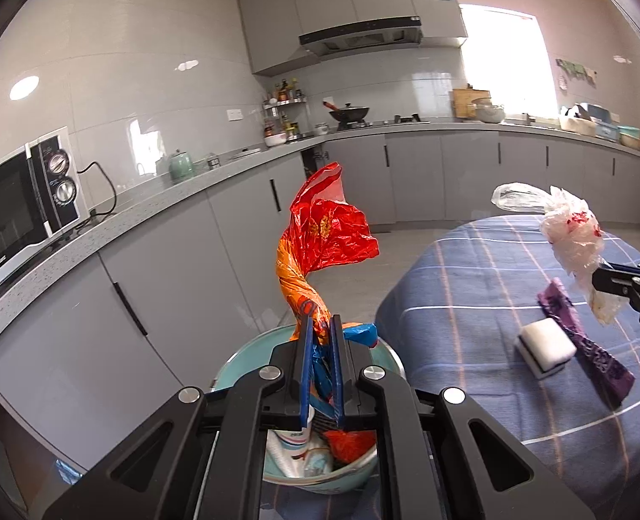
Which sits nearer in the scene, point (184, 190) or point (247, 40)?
point (184, 190)

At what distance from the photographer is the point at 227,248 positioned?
2.682ft

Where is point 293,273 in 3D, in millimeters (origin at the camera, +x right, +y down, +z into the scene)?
(-15, 8, 150)

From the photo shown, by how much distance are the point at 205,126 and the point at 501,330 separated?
174.0cm

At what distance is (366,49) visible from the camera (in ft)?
5.39

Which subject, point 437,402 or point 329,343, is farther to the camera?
point 329,343

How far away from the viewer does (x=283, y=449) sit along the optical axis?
307mm

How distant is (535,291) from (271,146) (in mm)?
1753

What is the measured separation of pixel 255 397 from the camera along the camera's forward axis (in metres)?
0.07

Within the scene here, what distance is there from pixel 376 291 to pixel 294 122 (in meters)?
1.76

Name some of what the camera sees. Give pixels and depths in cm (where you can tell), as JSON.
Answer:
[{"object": "crinkly red-orange foil wrapper", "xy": [323, 235], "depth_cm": 17.1}, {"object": "purple wrapper", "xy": [580, 340]}]

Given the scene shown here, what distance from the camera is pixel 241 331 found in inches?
34.56

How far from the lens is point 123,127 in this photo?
84.0 cm

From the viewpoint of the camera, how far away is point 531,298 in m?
0.26

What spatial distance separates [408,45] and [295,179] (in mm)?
1636

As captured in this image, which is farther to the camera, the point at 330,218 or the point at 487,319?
the point at 487,319

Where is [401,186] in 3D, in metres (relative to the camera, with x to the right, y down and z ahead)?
(0.575, -0.518, 1.715)

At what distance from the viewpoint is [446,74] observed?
5.227 feet
